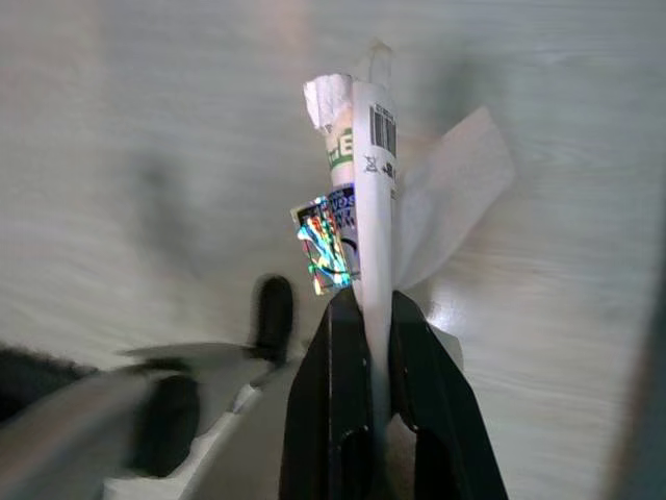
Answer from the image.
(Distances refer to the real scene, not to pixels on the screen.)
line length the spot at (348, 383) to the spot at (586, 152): 23 in
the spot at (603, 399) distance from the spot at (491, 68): 18 in
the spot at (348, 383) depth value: 3 in
